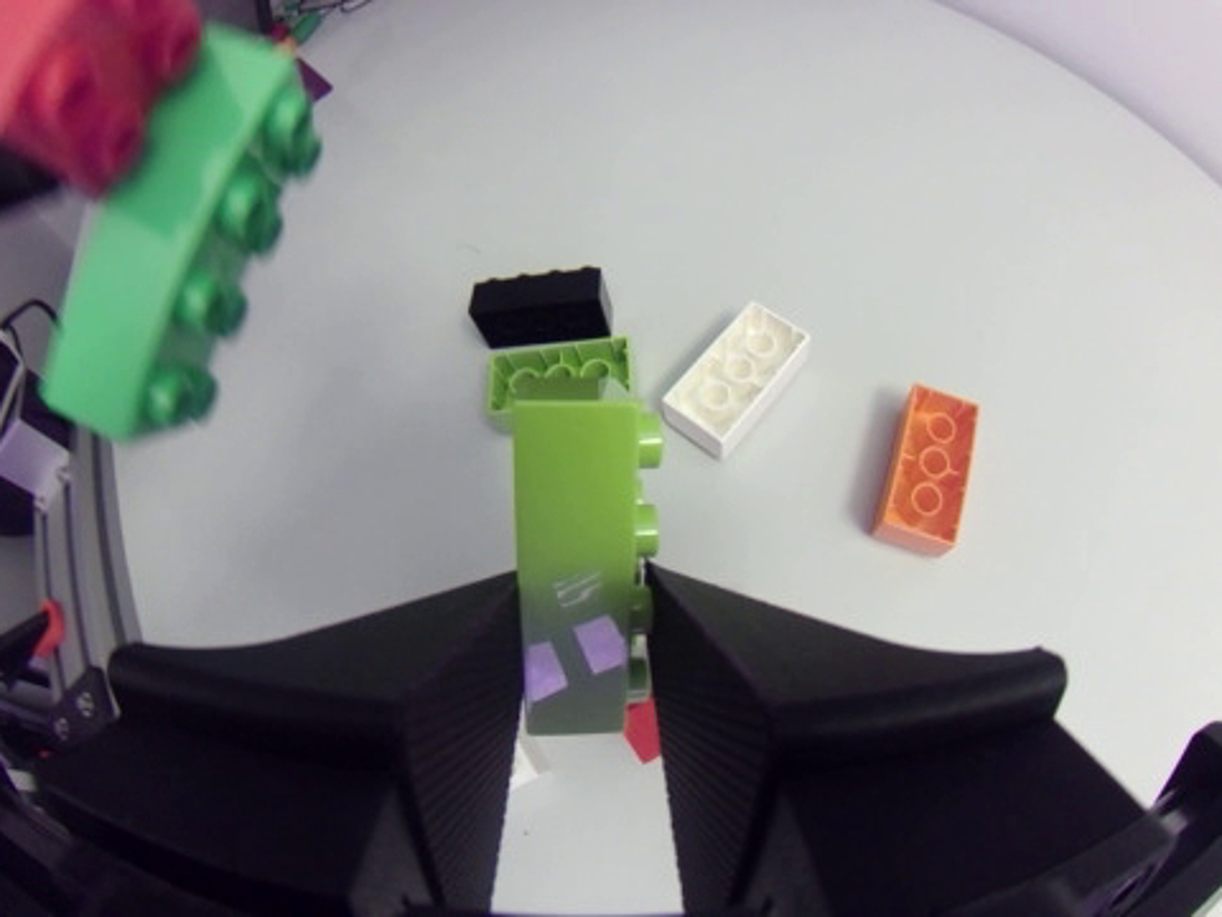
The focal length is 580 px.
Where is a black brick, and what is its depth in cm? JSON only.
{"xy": [546, 304], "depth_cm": 25.7}
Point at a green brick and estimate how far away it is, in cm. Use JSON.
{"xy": [187, 243], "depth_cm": 6.1}
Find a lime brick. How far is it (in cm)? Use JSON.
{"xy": [576, 497], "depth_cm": 10.5}
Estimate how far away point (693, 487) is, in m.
0.236
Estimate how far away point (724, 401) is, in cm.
23.2
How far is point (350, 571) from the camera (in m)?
0.251
